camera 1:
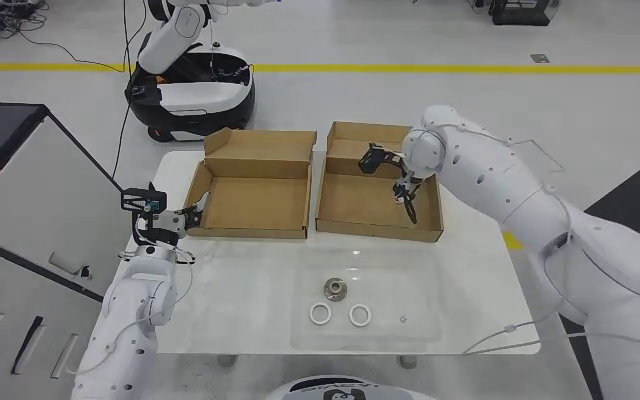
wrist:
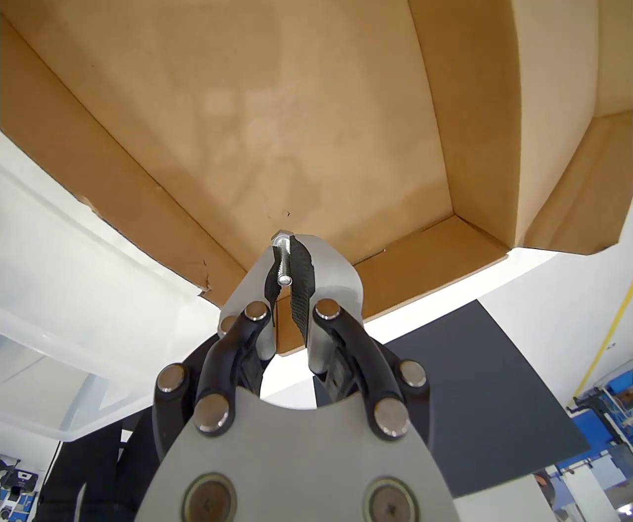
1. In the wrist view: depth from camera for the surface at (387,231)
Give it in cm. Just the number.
22.5
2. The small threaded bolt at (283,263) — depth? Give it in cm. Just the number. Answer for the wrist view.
12.4
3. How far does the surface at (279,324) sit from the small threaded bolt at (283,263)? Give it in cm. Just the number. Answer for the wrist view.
13.4
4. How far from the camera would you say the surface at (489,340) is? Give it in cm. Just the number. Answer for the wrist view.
74.5
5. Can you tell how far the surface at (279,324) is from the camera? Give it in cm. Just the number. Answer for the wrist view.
24.0
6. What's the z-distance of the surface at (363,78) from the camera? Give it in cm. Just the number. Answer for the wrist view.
14.8
